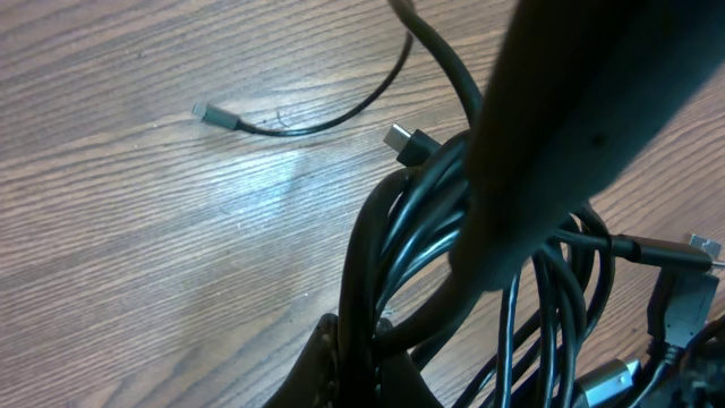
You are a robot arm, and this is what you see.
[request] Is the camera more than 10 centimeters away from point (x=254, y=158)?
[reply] Yes.
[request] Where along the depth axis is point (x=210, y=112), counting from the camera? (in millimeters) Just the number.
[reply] 280
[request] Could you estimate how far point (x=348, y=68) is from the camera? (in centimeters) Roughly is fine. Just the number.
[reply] 31
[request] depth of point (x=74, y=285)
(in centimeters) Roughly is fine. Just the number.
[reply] 24
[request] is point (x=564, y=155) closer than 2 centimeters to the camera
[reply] No.
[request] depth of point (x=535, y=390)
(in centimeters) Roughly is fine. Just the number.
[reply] 13
